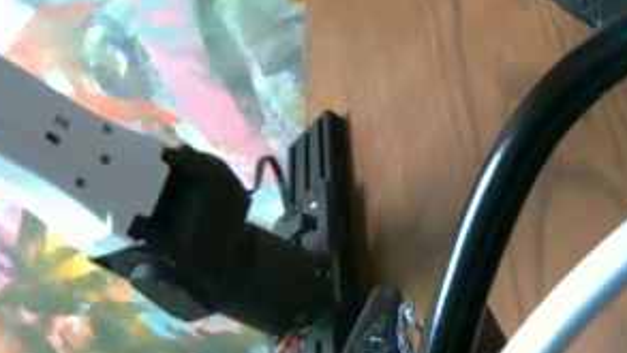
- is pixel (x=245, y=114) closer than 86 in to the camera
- Yep.
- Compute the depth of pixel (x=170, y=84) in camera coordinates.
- 43.1 in.
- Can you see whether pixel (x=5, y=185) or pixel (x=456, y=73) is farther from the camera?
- Pixel (x=456, y=73).
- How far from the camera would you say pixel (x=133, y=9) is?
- 40.3 in.
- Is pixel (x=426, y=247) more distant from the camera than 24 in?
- Nope.
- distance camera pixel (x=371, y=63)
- 26.2 in.
